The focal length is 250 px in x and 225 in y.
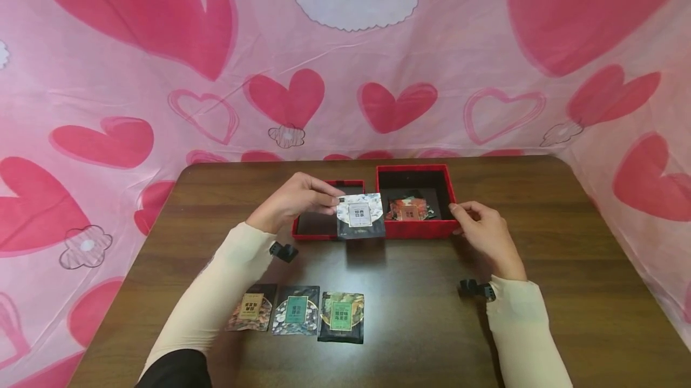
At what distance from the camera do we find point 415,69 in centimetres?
43.7

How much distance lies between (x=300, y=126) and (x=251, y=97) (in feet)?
0.39

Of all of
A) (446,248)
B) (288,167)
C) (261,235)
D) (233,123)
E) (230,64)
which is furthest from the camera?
(288,167)

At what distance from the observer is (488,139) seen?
0.59m

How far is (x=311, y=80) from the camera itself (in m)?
0.47

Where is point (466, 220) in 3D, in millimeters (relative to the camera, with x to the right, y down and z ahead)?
(202, 52, 422)

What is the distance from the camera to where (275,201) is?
0.37 meters

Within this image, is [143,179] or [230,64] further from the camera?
[143,179]

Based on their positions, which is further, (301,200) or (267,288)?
(267,288)

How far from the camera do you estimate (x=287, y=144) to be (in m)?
0.62

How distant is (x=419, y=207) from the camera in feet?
1.82

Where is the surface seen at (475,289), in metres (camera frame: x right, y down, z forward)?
(0.216, 0.180, 0.419)

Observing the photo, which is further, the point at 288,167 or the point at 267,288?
the point at 288,167

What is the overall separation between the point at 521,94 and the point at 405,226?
353mm

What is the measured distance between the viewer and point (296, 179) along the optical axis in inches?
16.01

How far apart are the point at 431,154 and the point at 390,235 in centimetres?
28.8

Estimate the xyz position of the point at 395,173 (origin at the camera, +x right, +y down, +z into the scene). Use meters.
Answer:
(0.110, -0.048, 0.566)

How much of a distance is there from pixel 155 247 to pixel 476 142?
0.78 m

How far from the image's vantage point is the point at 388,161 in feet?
2.24

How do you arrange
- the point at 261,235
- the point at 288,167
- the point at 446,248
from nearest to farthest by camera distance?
the point at 261,235
the point at 446,248
the point at 288,167

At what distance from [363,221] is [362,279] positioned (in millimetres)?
152

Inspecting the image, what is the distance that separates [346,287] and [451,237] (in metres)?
0.25

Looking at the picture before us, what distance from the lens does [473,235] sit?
40.8 cm
